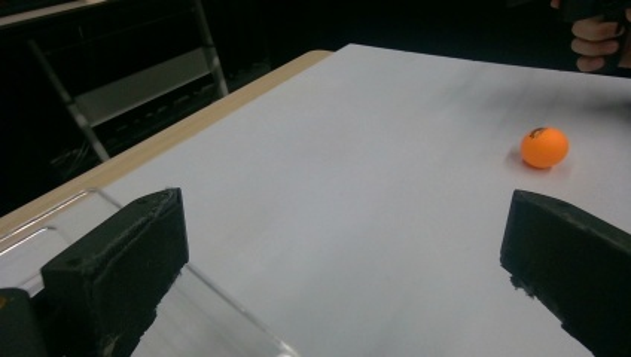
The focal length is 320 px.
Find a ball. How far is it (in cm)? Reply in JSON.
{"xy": [543, 148], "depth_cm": 30.9}
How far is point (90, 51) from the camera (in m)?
1.47
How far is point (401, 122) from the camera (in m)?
0.43
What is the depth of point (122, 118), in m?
1.79
